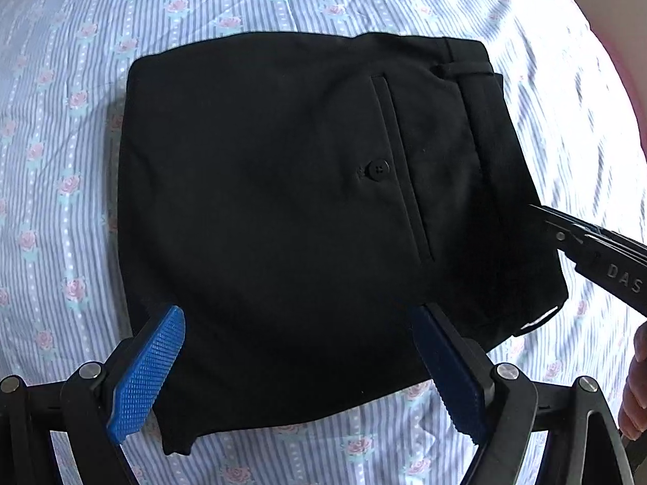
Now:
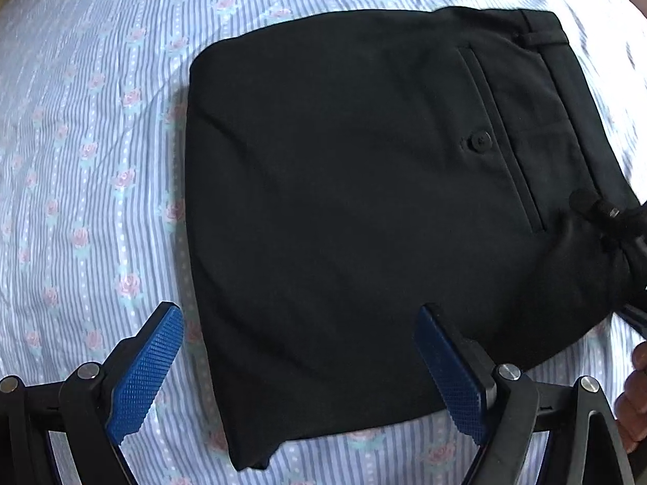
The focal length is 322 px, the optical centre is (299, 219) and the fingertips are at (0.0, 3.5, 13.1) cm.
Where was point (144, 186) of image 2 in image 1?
[88, 194]
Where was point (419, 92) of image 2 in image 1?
[325, 119]
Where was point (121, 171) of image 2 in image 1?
[66, 176]
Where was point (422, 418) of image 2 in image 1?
[339, 415]
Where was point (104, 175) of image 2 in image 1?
[50, 179]
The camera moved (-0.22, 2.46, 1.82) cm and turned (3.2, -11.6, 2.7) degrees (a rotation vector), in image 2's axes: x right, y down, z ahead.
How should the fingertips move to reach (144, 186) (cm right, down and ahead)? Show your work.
Match in image 1: (88, 194)
Lens distortion: significant, but it mostly cancels in the depth
Without the rotation = (88, 194) rotated by (-3.2, 11.6, -2.7) degrees = (171, 221)
Disparity in y = 221 − 186 = 35 px
Pixels from centre = 221 − 219 = 2 px
Depth = (focal length × move down − pixels from centre × move ahead) ÷ disparity = (322 × 2.46 − 2 × 1.82) ÷ 35 = (792.12 − 3.64) ÷ 35 = 788.48 ÷ 35 = 22.5 cm
Right of the camera ≈ -11.8 cm
Down from the camera ≈ -2.5 cm
Offset = (right, down, depth) − fingertips = (-11.8, -2.5, 22.5) − (0.0, 3.5, 13.1) = (-11.8, -6.0, 9.4) cm
If I closed now, would that point be between the fingertips? no
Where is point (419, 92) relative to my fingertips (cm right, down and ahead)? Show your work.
Match in image 1: (325, 119)
Lens distortion: too large to triangulate
Depth ≈ 21.0 cm
Right of the camera ≈ 8.8 cm
Down from the camera ≈ -9.2 cm
Offset = (right, down, depth) − fingertips = (8.8, -9.2, 21.0) − (0.0, 3.5, 13.1) = (8.8, -12.7, 7.9) cm
If I closed now, would that point be between the fingertips? no
